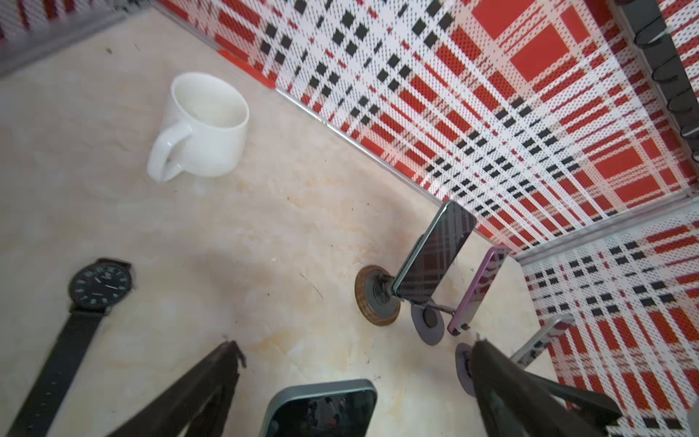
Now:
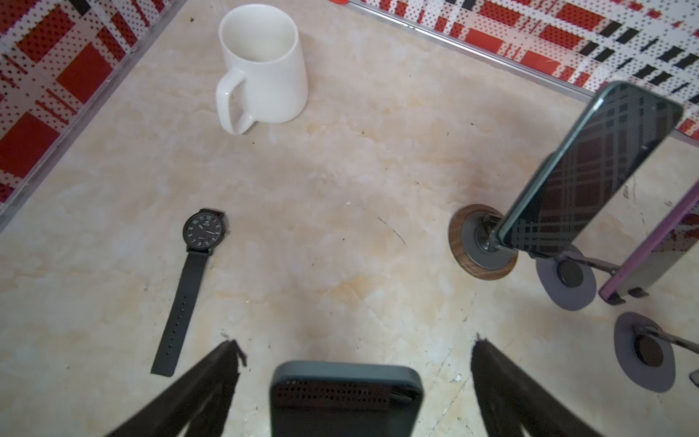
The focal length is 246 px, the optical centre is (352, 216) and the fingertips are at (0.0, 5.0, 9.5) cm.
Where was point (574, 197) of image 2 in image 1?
[423, 263]
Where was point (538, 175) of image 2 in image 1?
[416, 247]
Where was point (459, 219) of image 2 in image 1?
[363, 277]
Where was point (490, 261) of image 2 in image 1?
[384, 310]
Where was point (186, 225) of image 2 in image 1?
[74, 277]
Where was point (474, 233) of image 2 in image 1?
[373, 288]
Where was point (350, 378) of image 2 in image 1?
[333, 393]
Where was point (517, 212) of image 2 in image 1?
[405, 271]
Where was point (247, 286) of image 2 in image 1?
[154, 352]
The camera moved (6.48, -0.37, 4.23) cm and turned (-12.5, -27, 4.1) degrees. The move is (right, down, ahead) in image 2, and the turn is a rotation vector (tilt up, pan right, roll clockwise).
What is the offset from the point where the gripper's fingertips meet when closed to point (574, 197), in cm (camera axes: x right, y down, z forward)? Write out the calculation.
In image 1: (423, 263)
Lens distortion: small
Without the rotation = (423, 263) rotated by (12.5, 27, -4.1) degrees = (582, 202)
Disparity in x = 582 - 574 = 8 px, too small to triangulate
Depth ≈ 22.0 cm
Right of the camera ≈ 19.9 cm
Down from the camera ≈ -1.5 cm
Offset = (right, down, depth) - fingertips = (19.9, -1.5, 22.0) - (0.0, 5.0, 9.5) = (19.9, -6.5, 12.5) cm
Between the fingers? no
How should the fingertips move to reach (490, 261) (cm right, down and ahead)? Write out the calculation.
In image 1: (384, 310)
Lens distortion: small
Without the rotation = (384, 310) rotated by (12.5, 27, -4.1) degrees = (520, 256)
Disparity in x = 520 - 490 = 30 px
Pixels from centre = 520 - 352 = 168 px
Depth = (focal length * move right - pixels from centre * move ahead) / disparity = (246 * 6.48 - 168 * 4.23) / 30 = (1594.08 - 710.64) / 30 = 883.44 / 30 = 29.4 cm
Right of the camera ≈ 16.5 cm
Down from the camera ≈ 5.1 cm
Offset = (right, down, depth) - fingertips = (16.5, 5.1, 29.4) - (0.0, 5.0, 9.5) = (16.5, 0.1, 19.9) cm
Between the fingers? no
